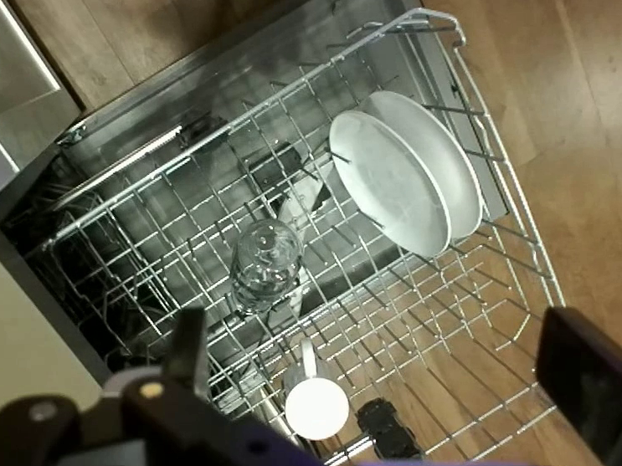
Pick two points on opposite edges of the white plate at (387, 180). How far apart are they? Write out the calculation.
Real size ≈ 19.9 cm
Opposite edges: (343, 113), (435, 254)
Size in pixels = √((435 - 343)² + (254 - 113)²) = 168 px
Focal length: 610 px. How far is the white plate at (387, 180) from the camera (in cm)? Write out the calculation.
Distance from the camera = focal length · real size / size in pixels = 610 · 19.9 / 168 = 72.3 cm
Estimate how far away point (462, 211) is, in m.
0.672
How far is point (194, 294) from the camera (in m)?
0.851
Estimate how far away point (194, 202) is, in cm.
81.3
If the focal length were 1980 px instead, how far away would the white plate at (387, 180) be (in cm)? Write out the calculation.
Distance from the camera = focal length · real size / size in pixels = 1980 · 19.9 / 168 = 234.5 cm
